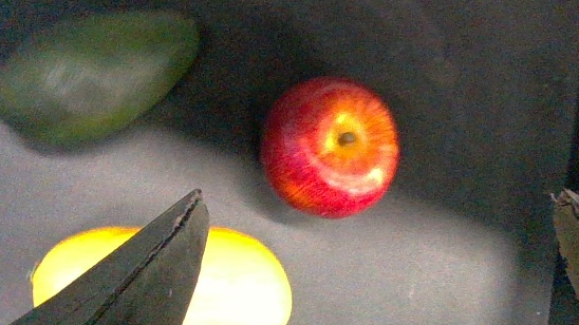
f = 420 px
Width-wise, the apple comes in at 7.7 cm.
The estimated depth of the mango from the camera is 20.0 cm.
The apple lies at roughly 21.9 cm from the camera.
